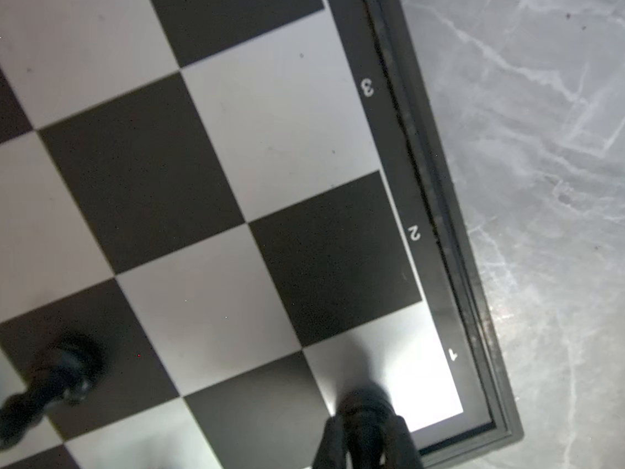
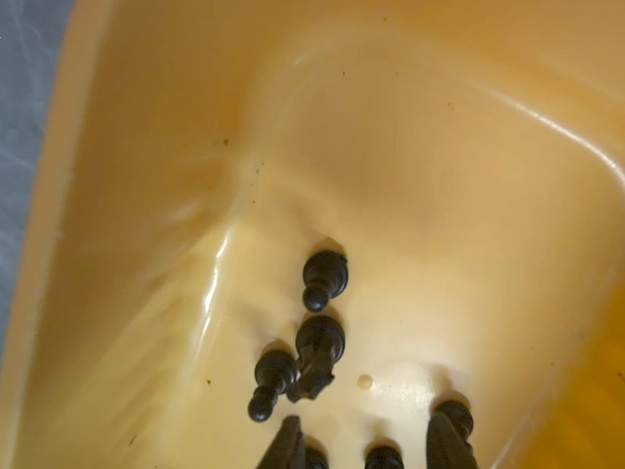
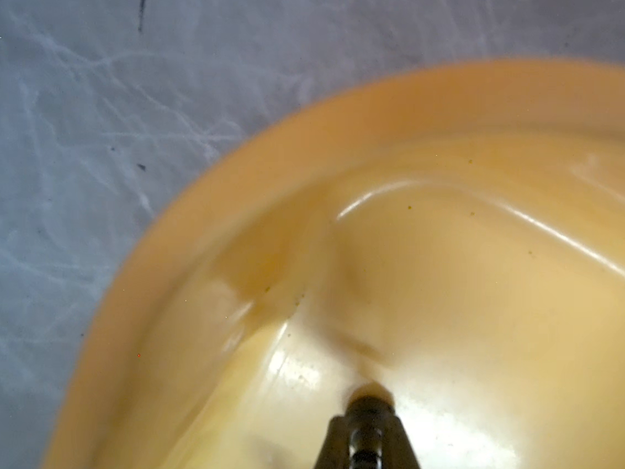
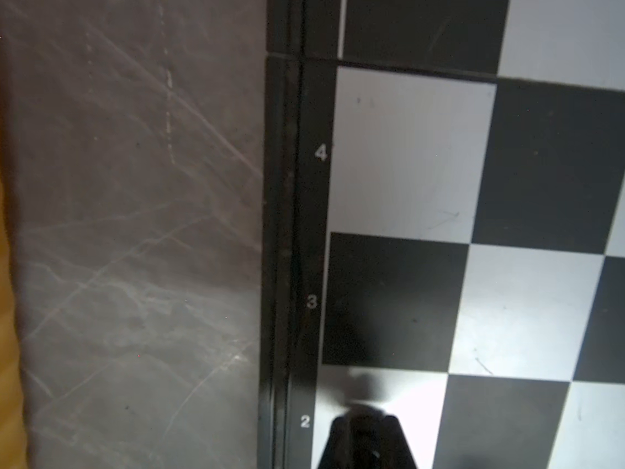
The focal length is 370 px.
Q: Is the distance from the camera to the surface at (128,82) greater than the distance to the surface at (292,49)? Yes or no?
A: yes
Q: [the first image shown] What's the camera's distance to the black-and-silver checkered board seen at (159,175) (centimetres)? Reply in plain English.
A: Roughly 9.5 cm from the viewpoint.
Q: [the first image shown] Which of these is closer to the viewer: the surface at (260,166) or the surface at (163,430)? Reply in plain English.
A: The surface at (260,166).
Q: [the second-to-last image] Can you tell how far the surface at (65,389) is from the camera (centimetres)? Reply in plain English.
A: It's roughly 13.5 cm from the lens.
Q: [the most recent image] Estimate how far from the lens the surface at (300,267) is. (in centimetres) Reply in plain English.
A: The camera is 9.5 cm from the surface at (300,267).
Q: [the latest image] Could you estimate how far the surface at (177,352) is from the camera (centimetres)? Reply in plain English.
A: About 13.0 cm from the camera.
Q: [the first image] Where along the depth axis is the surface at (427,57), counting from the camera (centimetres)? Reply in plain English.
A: 10.1 cm, roughly.
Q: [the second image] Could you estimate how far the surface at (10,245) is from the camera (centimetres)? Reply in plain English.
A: Approximately 15.5 cm.
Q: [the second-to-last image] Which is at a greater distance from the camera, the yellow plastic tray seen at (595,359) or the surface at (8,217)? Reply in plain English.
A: The surface at (8,217) is the farther one.
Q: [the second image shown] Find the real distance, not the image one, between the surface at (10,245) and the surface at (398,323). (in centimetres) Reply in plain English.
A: Best guess: 14.6 cm.
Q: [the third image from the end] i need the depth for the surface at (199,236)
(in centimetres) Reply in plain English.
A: Approximately 12.9 cm.
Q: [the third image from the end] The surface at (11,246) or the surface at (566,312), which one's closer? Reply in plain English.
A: Pretty sure it's the surface at (566,312).
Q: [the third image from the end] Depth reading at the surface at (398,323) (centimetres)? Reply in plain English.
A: Maybe 13.5 cm.
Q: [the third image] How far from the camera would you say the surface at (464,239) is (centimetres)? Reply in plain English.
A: That's 9.7 cm.
